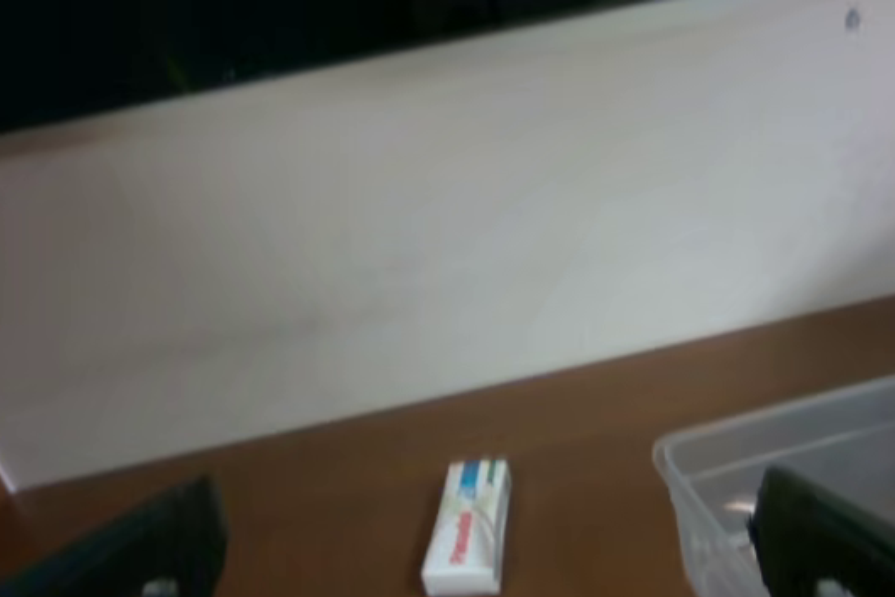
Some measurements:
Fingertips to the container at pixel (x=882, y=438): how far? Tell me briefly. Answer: 38.5 cm, roughly.
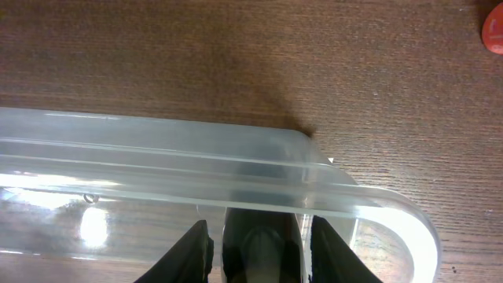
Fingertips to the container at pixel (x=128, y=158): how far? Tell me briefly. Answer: 12.0 cm, roughly.
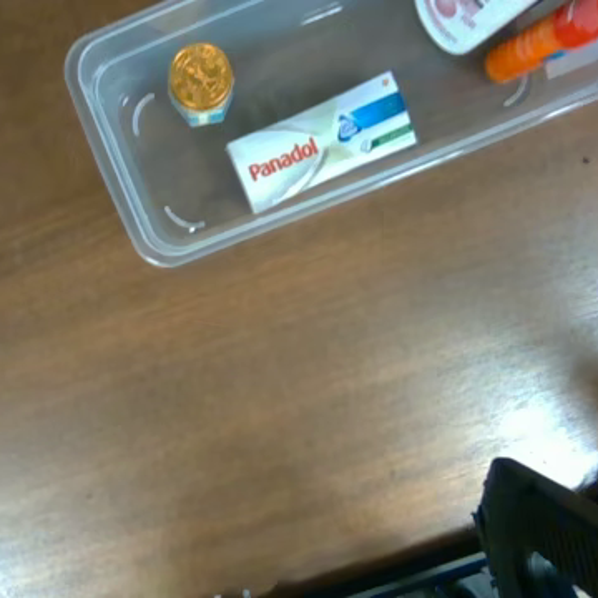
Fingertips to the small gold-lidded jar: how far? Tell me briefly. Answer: 29.8 cm, roughly.
